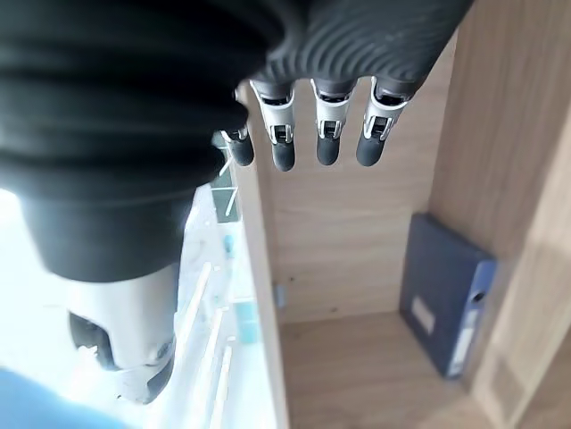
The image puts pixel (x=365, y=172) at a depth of 23 in.
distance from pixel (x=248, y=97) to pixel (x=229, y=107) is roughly 7 in
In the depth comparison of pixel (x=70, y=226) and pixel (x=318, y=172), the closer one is pixel (x=70, y=226).
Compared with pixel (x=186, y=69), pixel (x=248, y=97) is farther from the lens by 7 in.
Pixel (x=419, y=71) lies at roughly 3 in from the camera.
